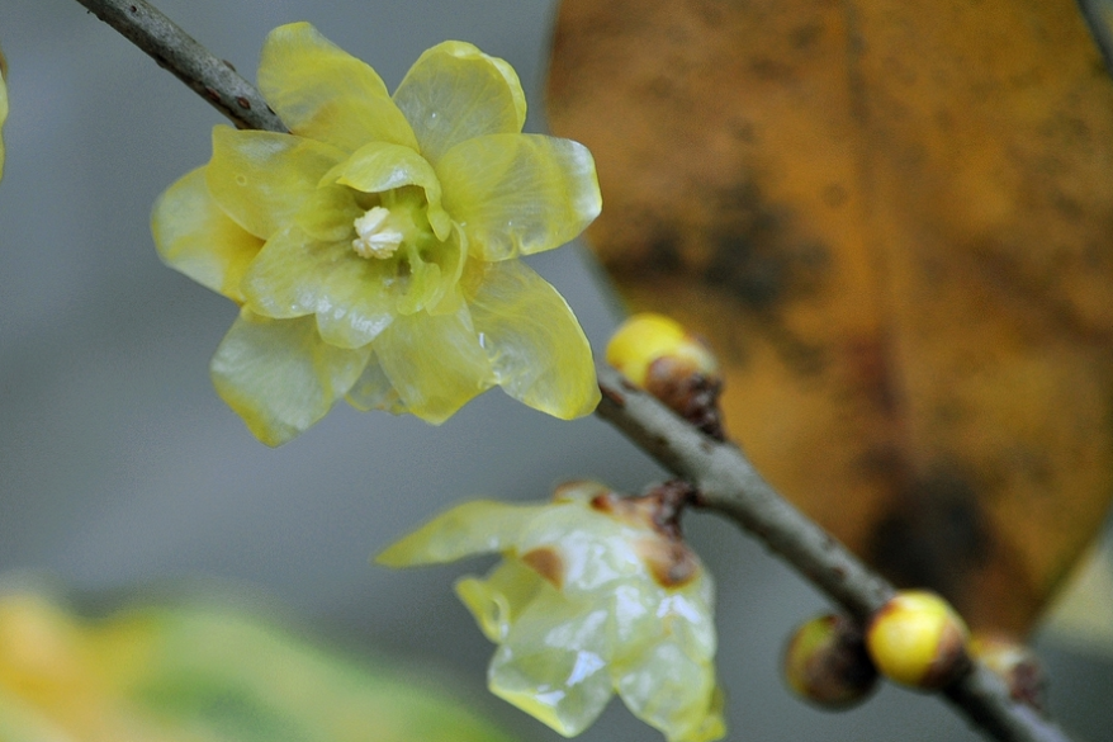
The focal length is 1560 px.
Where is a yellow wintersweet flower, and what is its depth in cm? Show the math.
Position in the image: (384, 240)
Endpoints: (164, 194), (567, 305)
Apparent span = sqrt((567 - 164)^2 + (305 - 194)^2) = 418 px
Real span ≈ 2.1 cm
Depth = focal length * real span / apparent span = 1560 * 2.1 / 418 = 7.8 cm
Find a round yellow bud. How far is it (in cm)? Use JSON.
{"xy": [656, 348], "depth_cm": 9.2}
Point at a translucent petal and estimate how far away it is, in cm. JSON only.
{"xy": [462, 534], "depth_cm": 8.6}
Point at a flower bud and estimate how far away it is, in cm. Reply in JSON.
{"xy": [669, 368], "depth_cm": 9.1}
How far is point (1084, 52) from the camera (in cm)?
8.9
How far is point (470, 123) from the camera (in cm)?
7.6
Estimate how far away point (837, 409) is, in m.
0.107
